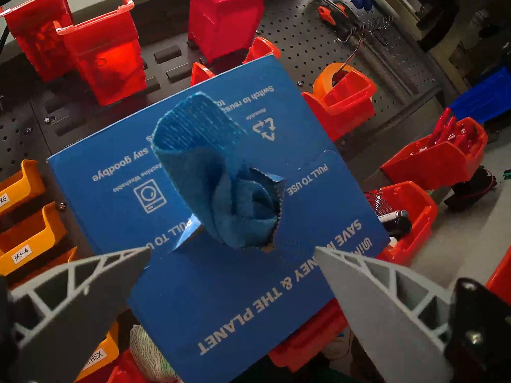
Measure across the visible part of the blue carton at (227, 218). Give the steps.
Physical size ≈ 17.8 cm
Edges: (155, 103), (296, 329)
Size in pixels = √((296 - 155)² + (329 - 103)²) = 266 px
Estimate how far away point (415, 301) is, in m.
0.066
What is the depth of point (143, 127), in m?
0.159
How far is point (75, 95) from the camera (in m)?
0.410
